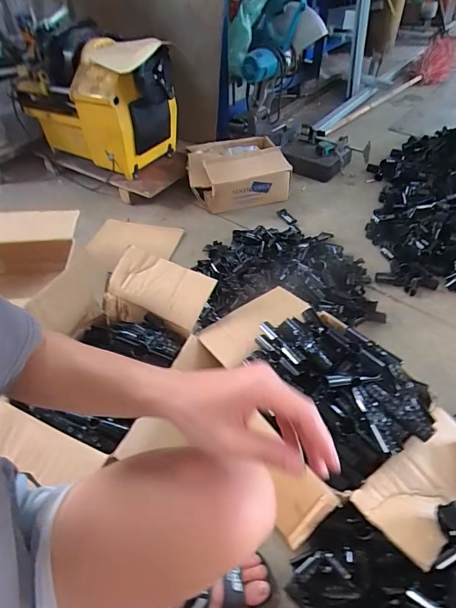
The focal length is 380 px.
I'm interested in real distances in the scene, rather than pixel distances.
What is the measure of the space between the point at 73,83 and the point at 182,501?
1530mm

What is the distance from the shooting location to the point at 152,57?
1.341 m

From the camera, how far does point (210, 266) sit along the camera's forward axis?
113.5 cm

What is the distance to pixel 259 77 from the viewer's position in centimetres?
148.6

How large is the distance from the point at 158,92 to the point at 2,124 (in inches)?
32.55

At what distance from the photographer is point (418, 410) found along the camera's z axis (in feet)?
2.306

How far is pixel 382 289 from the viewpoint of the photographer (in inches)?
44.76

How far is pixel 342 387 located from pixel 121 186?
3.838 ft

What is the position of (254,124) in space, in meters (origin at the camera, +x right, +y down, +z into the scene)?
(0.126, -0.873, 1.861)

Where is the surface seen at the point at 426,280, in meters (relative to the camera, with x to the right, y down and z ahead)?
(0.597, -0.069, 1.152)

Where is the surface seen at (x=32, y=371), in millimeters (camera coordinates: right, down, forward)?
(-213, 74, 417)

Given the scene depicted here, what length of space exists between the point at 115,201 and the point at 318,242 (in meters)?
0.838

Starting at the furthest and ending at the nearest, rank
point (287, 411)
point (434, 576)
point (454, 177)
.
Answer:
1. point (454, 177)
2. point (434, 576)
3. point (287, 411)

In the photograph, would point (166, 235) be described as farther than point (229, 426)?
Yes

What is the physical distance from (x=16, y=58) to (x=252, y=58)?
0.946 m

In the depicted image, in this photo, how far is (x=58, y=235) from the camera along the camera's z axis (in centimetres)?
114.2

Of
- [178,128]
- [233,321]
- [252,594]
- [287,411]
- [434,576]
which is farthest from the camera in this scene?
[178,128]

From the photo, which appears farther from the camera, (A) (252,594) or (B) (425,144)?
(B) (425,144)

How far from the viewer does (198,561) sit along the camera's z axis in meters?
0.336

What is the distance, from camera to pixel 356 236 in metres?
1.416

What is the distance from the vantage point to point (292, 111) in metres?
1.997

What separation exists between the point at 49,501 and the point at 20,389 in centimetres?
13.4

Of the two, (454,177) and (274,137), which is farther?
(274,137)
